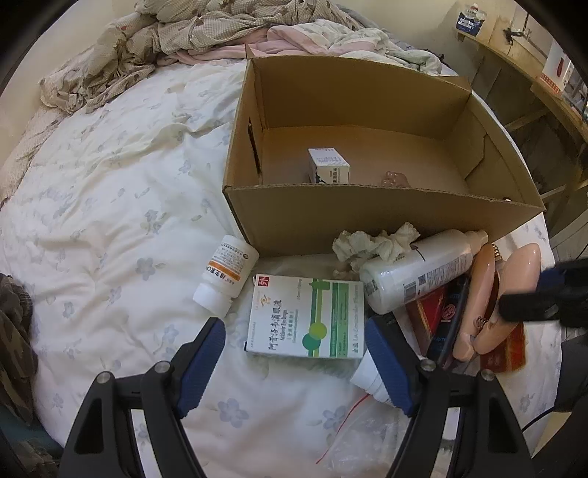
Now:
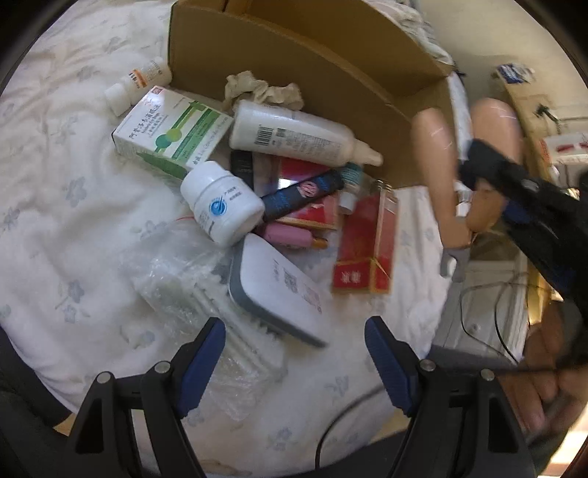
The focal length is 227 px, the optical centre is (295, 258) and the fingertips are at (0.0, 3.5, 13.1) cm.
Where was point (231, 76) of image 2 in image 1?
[339, 240]
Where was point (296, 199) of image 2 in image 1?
[449, 335]
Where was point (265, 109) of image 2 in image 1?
[397, 264]
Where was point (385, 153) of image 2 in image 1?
[485, 225]
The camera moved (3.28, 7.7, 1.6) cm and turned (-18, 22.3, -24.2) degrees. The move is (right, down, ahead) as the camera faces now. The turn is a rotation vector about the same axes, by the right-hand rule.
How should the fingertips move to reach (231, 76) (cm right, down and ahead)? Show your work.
In image 1: (339, 240)
Lens distortion: too large to triangulate
Depth by eye ≈ 12.2 cm
Right of the camera ≈ -4.7 cm
Down from the camera ≈ -13.4 cm
From the fingertips = (right, down, depth) - fingertips = (-4.7, -13.4, 12.2) - (0.0, 3.5, 13.1) = (-4.7, -16.9, -0.9) cm
Between the fingers? no
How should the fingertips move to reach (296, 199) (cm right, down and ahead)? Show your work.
In image 1: (449, 335)
Lens distortion: too large to triangulate
Depth by eye ≈ 16.8 cm
Right of the camera ≈ 0.0 cm
Down from the camera ≈ -4.5 cm
From the fingertips = (right, down, depth) - fingertips = (0.0, -4.5, 16.8) - (0.0, 3.5, 13.1) = (0.0, -8.0, 3.7) cm
Between the fingers? no
